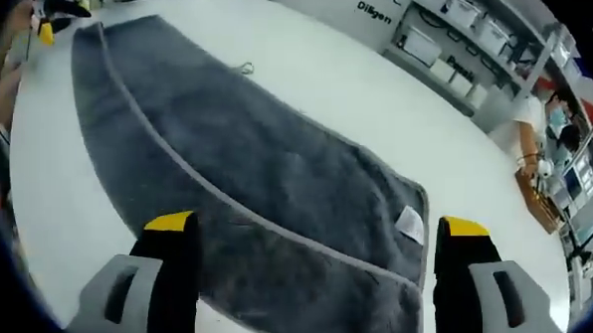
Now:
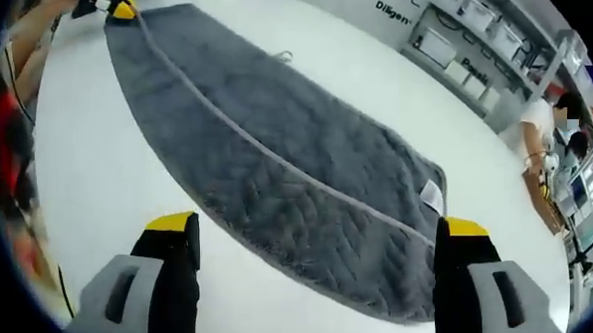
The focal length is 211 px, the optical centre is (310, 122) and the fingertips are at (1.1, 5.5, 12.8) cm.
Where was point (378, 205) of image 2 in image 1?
[341, 243]
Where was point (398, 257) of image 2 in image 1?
[363, 303]
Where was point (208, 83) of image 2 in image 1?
[157, 107]
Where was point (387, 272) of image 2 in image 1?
[350, 320]
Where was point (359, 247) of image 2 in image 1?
[316, 294]
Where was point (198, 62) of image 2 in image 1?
[150, 82]
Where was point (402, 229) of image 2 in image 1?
[369, 271]
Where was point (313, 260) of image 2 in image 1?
[261, 311]
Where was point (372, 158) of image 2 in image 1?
[337, 184]
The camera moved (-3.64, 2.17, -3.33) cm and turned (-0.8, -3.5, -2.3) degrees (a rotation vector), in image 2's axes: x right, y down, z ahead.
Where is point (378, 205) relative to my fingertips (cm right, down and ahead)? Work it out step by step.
Match in image 1: (341, 243)
Lens distortion: too large to triangulate
Depth ~ 19.9 cm
Right of the camera ~ 7.1 cm
Down from the camera ~ 8.7 cm
From the fingertips = (right, down, depth) - fingertips = (7.1, 8.7, 19.9) - (1.1, 5.5, 12.8) = (6.0, 3.2, 7.1) cm
Is that point where the fingertips would close? no
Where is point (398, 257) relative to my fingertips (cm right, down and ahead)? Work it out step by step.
Match in image 1: (363, 303)
Lens distortion: too large to triangulate
Depth ~ 15.4 cm
Right of the camera ~ 8.2 cm
Down from the camera ~ 12.7 cm
From the fingertips = (right, down, depth) - fingertips = (8.2, 12.7, 15.4) - (1.1, 5.5, 12.8) = (7.1, 7.2, 2.6) cm
Is that point where the fingertips would close? no
